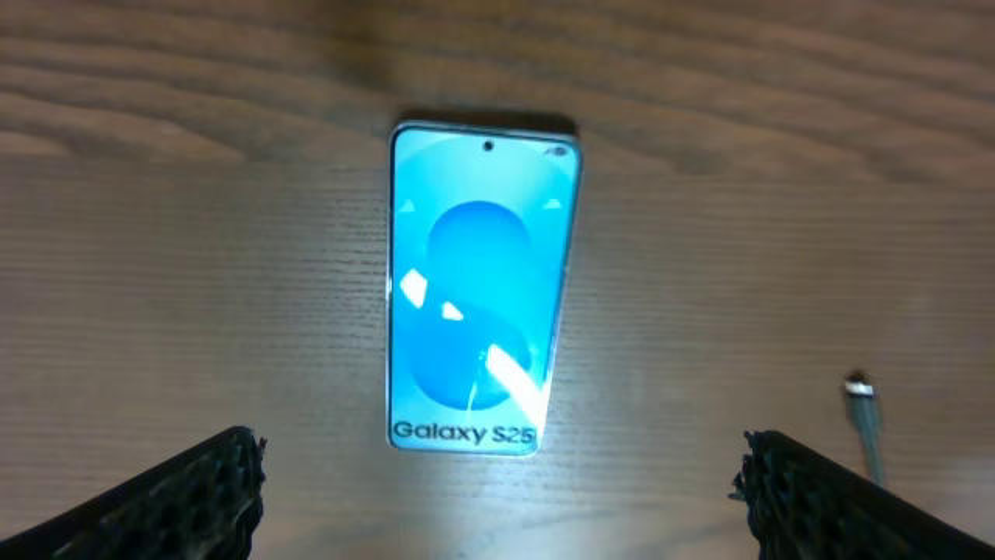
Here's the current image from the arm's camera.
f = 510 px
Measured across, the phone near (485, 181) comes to 7 centimetres.
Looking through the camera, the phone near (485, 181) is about 18 centimetres away.
